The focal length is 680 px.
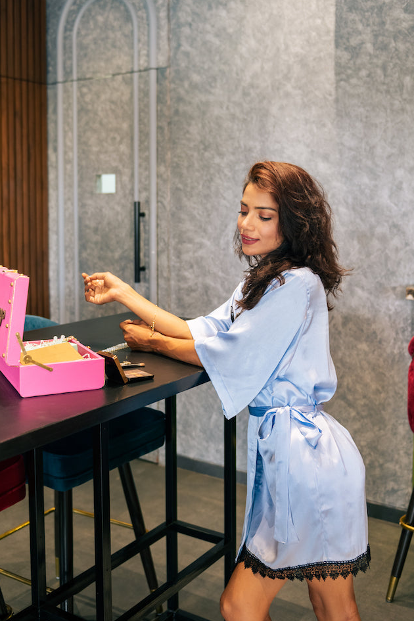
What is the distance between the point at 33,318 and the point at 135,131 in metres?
1.69

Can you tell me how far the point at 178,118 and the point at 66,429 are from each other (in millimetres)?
2749

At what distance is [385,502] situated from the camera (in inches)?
133

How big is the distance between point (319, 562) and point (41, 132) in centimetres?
338

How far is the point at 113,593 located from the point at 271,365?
1.45 m

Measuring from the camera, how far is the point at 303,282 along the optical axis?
1763 mm

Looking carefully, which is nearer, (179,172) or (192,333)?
(192,333)

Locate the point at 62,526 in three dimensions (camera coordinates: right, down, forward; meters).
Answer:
(-0.48, 0.72, 2.25)

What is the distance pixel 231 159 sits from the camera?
3643mm

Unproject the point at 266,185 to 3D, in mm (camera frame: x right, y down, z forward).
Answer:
(160, -335, 1820)

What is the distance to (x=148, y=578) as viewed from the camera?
260 centimetres

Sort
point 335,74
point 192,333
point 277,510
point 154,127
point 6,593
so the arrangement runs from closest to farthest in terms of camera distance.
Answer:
1. point 277,510
2. point 192,333
3. point 6,593
4. point 335,74
5. point 154,127

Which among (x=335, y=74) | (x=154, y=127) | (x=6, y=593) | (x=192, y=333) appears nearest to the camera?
(x=192, y=333)

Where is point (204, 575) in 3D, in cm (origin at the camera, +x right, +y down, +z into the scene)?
(-1, 111, 284)

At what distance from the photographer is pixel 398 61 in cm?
310

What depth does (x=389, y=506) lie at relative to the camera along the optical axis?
132 inches

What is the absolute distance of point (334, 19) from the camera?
3235 mm

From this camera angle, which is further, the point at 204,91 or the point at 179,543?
the point at 204,91

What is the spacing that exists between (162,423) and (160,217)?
1851 millimetres

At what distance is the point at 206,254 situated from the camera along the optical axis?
3.80m

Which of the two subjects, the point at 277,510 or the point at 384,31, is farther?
the point at 384,31

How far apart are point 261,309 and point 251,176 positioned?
15.7 inches

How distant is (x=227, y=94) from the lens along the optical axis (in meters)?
3.61
